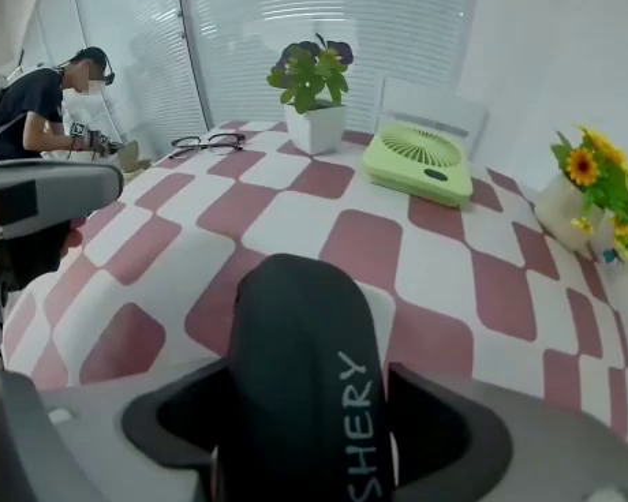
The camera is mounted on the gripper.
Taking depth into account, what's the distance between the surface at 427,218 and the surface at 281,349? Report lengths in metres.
I get 0.191 m.
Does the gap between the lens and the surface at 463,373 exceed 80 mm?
yes
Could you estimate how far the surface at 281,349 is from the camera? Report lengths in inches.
About 3.6 in from the camera.
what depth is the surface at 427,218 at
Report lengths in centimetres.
Roughly 20.0 cm.
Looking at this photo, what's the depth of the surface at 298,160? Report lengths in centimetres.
Depth: 27.8 cm.
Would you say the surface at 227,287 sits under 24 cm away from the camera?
yes
